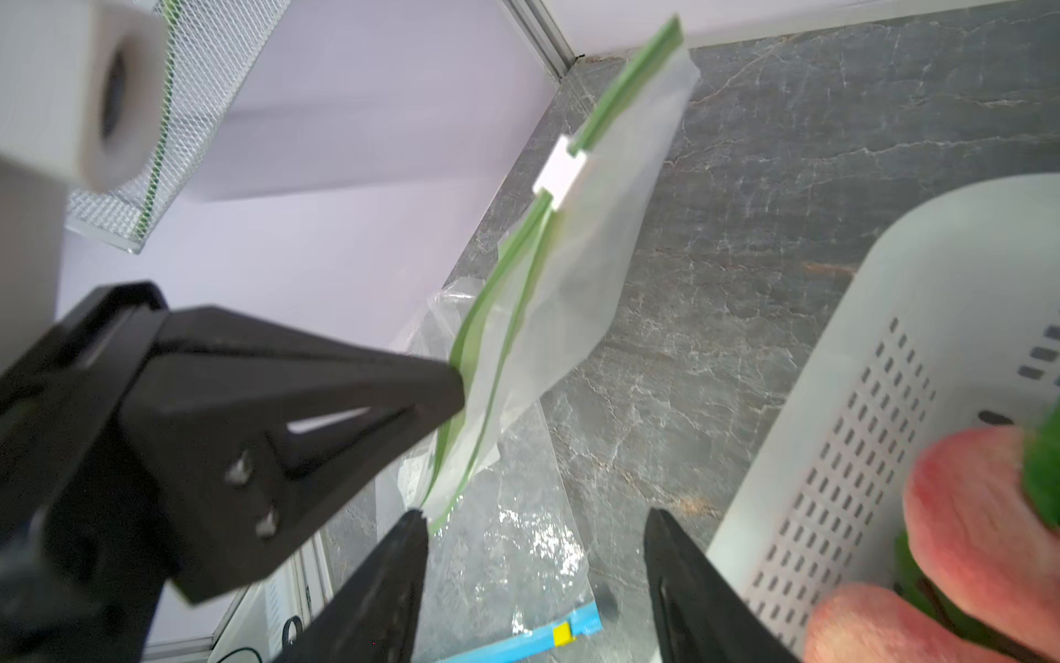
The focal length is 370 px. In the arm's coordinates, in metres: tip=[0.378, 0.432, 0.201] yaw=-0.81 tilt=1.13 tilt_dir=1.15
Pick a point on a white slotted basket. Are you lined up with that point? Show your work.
White slotted basket: pixel (940, 339)
Where the gripper would land if lowered straight down: (730, 548)
Error right in the picture ~ 0.114 m
Error up in the picture ~ 0.069 m
Picture right, in the arm's axes = (cos(yaw), sin(yaw)) = (cos(-0.81), sin(-0.81)) = (0.689, -0.724)
Picture up, in the arm's axes = (-sin(yaw), cos(yaw)) = (0.724, 0.689)
Move = error right * picture right + error up * picture up = 0.114 * (0.689, -0.724) + 0.069 * (0.724, 0.689) = (0.129, -0.035) m
Target = tip + move = (0.378, 0.432) + (0.129, -0.035) = (0.507, 0.397) m
Distance to move = sqrt(0.129**2 + (-0.035)**2) = 0.134 m
Lined up (within 0.02 m)? 0.134 >= 0.02, so no
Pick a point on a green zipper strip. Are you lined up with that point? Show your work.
Green zipper strip: pixel (535, 236)
Where the gripper would land if lowered straight down: (730, 548)
Error right in the picture ~ 0.017 m, after correcting for the viewing angle (in raw pixels, the point is left of the landing spot)
Error up in the picture ~ 0.070 m
Picture right, in the arm's axes = (cos(yaw), sin(yaw)) = (cos(-0.81), sin(-0.81)) = (0.689, -0.724)
Picture up, in the arm's axes = (-sin(yaw), cos(yaw)) = (0.724, 0.689)
Move = error right * picture right + error up * picture up = 0.017 * (0.689, -0.724) + 0.070 * (0.724, 0.689) = (0.062, 0.036) m
Target = tip + move = (0.378, 0.432) + (0.062, 0.036) = (0.440, 0.468) m
Distance to move = sqrt(0.062**2 + 0.036**2) = 0.072 m
Lined up (within 0.02 m)? 0.072 >= 0.02, so no
